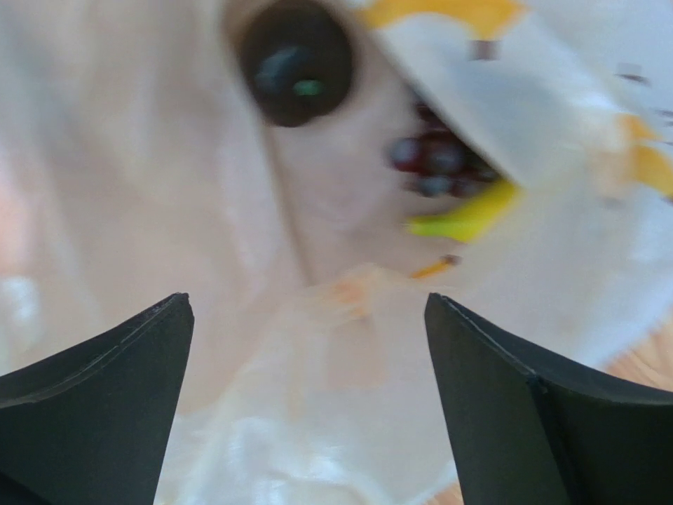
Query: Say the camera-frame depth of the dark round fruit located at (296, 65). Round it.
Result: 22 centimetres.
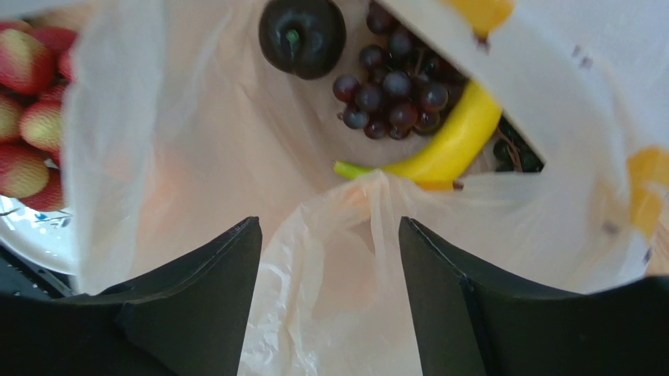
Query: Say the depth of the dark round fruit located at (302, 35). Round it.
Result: 23 centimetres.
